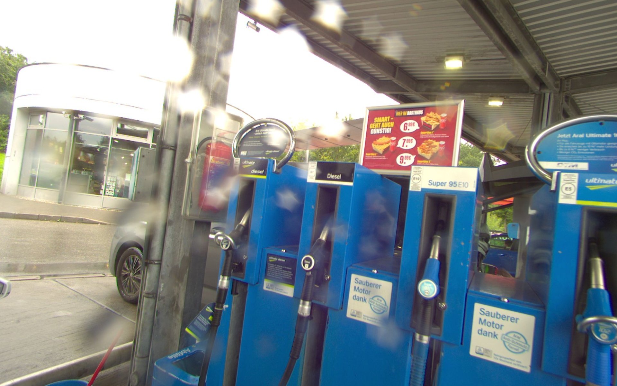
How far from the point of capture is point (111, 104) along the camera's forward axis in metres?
12.7

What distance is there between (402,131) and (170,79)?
169 centimetres

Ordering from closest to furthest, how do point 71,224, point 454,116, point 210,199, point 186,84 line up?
point 454,116
point 210,199
point 186,84
point 71,224

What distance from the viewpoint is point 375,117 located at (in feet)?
4.38

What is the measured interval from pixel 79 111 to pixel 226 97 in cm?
1399

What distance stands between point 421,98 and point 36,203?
14927 millimetres

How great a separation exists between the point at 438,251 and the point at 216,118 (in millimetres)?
1724

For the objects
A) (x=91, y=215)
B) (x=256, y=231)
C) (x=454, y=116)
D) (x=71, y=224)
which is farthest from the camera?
(x=91, y=215)

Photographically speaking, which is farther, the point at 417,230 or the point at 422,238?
the point at 422,238

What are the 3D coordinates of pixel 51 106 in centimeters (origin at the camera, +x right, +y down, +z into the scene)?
(-1034, -367, 1271)

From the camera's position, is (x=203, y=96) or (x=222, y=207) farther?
(x=203, y=96)

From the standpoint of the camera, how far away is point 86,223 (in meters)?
9.65

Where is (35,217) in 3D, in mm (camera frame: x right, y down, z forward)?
(-7735, 432, 8923)

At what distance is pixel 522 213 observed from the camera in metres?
2.56

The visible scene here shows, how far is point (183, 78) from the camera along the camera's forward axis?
80.4 inches

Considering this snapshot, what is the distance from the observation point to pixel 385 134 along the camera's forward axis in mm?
1475

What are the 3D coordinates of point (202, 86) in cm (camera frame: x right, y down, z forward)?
(-68, -70, 201)

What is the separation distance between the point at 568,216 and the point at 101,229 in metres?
10.6

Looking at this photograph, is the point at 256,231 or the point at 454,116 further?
the point at 256,231

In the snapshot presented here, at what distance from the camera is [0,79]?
3118 cm

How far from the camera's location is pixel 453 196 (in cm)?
102

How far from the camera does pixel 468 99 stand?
1.20m

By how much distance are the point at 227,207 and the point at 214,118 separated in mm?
535
